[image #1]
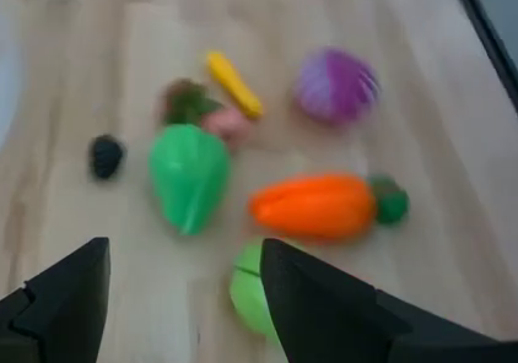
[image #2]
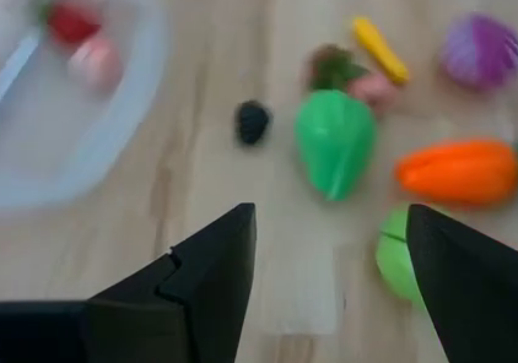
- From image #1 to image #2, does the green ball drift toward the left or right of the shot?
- right
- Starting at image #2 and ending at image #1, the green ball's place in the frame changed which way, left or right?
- left
